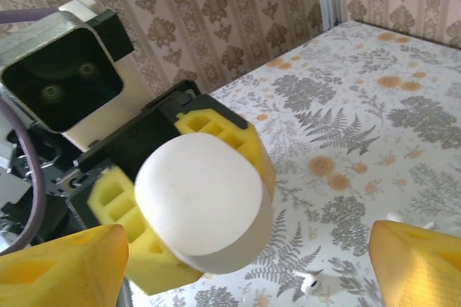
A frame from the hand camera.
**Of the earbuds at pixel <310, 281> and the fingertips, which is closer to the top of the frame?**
The fingertips

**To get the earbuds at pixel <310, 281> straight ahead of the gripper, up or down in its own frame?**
Down

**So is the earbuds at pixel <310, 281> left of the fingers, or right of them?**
Right

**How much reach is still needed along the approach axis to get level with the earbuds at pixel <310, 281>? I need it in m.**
Approx. 0.15 m

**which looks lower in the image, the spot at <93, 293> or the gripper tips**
The spot at <93, 293>

